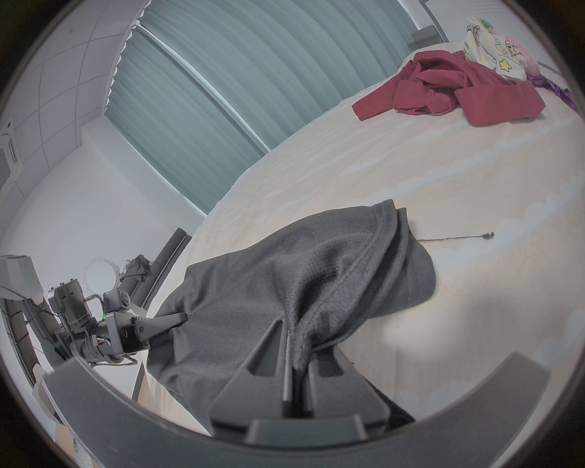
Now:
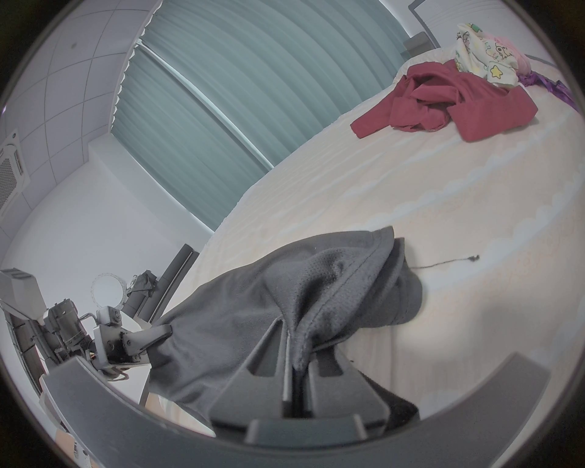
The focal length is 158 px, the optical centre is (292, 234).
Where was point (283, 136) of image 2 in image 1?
[282, 120]
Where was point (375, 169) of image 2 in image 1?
[378, 147]
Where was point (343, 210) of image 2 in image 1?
[342, 187]
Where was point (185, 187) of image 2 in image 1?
[179, 170]
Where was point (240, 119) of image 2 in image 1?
[238, 101]
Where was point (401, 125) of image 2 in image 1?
[405, 108]
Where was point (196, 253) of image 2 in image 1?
[189, 237]
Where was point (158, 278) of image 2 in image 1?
[151, 262]
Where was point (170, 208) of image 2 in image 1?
[164, 192]
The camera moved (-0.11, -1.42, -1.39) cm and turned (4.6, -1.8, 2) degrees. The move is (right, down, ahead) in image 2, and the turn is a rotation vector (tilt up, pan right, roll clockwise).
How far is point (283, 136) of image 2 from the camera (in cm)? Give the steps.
In image 1: (282, 120)
Lens distortion: too large to triangulate
Depth by eye: about 134.4 cm
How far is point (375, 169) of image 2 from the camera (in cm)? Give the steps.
In image 1: (378, 147)
Lens distortion: too large to triangulate
Depth by eye: about 20.9 cm
